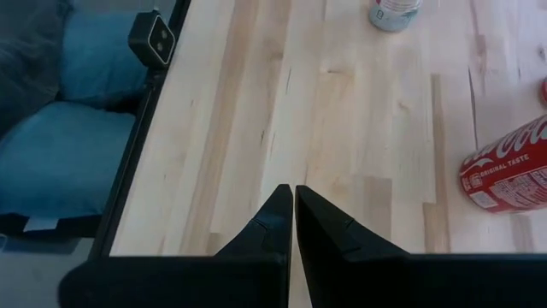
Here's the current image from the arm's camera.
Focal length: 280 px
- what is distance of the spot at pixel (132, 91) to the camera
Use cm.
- 62.6 centimetres from the camera.
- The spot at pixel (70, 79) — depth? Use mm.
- Depth: 584 millimetres.
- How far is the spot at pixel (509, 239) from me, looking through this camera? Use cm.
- Its depth is about 26.2 centimetres.
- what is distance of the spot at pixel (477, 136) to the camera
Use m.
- The camera is 0.297 metres from the spot at pixel (477, 136).
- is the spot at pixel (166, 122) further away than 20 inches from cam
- No.
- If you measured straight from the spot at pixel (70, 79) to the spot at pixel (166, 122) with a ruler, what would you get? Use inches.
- Roughly 16.5 inches in a straight line.
